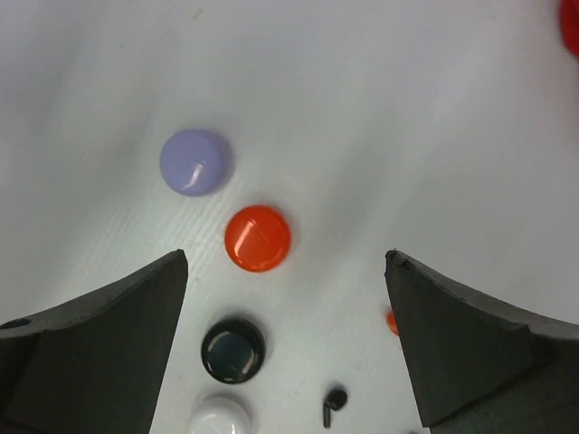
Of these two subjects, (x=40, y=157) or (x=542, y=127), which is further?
(x=40, y=157)

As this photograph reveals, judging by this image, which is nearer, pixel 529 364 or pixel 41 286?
pixel 529 364

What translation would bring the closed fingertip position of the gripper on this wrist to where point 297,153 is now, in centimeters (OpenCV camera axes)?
(0.8, -6.5, 11.4)

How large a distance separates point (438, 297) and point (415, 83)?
8.03 inches

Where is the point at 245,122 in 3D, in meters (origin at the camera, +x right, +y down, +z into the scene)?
(-0.033, -0.072, 0.265)

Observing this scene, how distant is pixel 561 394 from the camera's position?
2.29 inches

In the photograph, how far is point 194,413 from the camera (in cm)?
26.9

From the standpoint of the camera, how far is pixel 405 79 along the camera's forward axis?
0.837 ft

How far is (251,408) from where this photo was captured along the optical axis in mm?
277

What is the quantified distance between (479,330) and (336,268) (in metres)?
0.189

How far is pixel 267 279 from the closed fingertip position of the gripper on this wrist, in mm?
125

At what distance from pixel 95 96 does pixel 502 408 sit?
0.309 m

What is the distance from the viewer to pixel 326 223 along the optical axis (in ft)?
0.870

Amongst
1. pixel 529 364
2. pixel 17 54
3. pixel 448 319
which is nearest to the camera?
pixel 529 364

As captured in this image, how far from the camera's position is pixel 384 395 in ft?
0.882

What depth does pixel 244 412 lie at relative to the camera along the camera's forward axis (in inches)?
10.71

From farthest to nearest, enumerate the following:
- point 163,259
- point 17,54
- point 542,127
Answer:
point 17,54
point 542,127
point 163,259

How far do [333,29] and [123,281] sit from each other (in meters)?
0.233

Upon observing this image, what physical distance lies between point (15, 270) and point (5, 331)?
274mm

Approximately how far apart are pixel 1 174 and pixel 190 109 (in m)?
0.163

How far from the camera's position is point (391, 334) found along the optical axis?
0.266 m

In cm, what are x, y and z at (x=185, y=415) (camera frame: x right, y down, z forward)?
(-8.3, 15.8, 28.1)

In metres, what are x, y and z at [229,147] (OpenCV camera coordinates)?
(-0.045, -0.053, 0.267)

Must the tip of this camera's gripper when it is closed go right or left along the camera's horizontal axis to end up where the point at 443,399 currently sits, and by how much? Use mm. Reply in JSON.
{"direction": "right", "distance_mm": 44}

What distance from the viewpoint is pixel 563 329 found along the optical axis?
0.229 feet

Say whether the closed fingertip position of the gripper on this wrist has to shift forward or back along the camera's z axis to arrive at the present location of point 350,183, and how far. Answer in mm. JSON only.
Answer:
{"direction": "forward", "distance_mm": 113}
